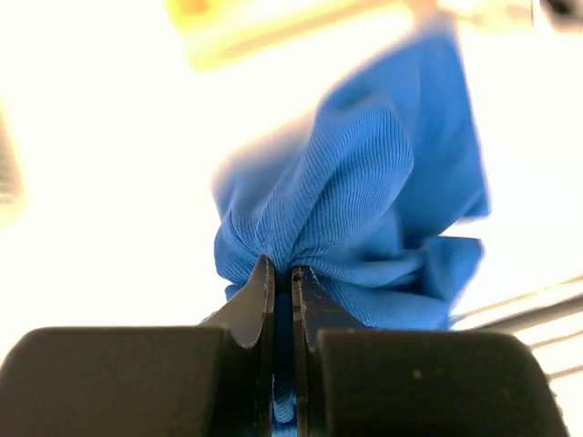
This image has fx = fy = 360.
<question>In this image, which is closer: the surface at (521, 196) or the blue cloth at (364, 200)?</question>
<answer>the blue cloth at (364, 200)</answer>
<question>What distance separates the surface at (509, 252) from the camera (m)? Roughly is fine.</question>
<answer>0.30 m</answer>
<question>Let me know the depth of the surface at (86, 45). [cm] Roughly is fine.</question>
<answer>31 cm</answer>
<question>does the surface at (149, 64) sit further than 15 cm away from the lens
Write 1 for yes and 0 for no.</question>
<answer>1</answer>
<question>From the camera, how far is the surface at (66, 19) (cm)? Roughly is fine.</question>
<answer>31 cm</answer>
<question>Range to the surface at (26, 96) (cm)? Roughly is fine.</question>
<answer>32 cm</answer>
